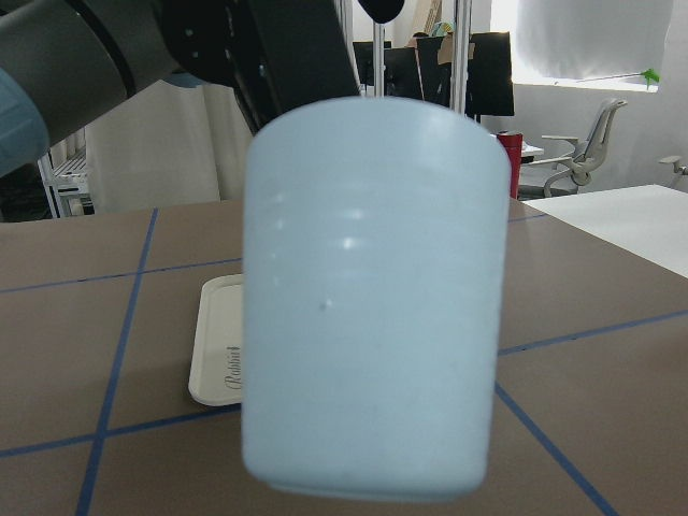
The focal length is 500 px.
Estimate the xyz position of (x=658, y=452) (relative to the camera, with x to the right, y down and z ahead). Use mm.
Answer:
(274, 172, 434)

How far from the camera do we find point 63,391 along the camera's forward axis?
553 millimetres

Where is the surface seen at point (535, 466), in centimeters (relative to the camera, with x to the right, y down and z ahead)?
(16.4, 18.1, 42.7)

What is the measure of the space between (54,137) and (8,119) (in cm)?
3.3

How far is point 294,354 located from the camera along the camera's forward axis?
0.405 ft

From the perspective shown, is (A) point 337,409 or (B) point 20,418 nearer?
(A) point 337,409

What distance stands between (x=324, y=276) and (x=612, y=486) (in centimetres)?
40.1

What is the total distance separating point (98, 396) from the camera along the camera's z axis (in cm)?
54.2

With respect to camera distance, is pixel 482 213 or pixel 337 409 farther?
pixel 482 213

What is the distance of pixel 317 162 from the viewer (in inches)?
5.11

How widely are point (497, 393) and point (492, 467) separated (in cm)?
10.3

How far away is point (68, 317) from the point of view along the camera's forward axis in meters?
0.714

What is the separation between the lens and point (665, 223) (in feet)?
4.103

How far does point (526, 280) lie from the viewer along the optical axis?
75.6 cm

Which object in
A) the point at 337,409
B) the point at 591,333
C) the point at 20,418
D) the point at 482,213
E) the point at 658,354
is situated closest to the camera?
the point at 337,409

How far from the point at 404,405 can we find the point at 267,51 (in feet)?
0.468

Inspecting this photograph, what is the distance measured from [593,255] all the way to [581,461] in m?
0.486

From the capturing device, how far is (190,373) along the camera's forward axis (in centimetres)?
56.3

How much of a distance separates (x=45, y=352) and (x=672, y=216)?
4.646ft

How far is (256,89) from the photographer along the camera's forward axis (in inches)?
8.72

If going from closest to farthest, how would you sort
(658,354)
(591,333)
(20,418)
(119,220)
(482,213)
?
(482,213), (20,418), (658,354), (591,333), (119,220)

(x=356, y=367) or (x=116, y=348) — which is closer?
(x=356, y=367)

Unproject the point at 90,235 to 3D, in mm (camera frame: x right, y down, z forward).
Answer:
(-531, -43, 1037)
